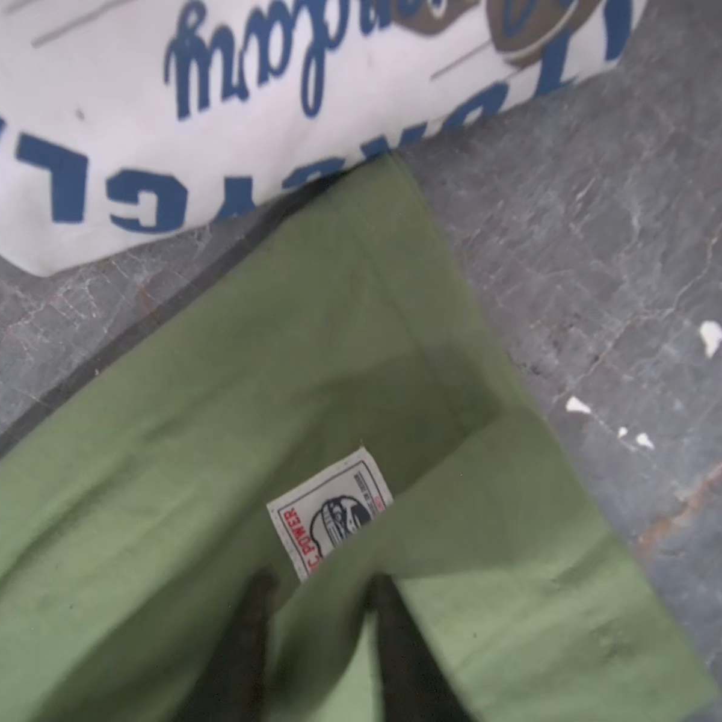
The remaining forward travel before the fingers are even with the white label located at (333, 506) is 0.04 meters.
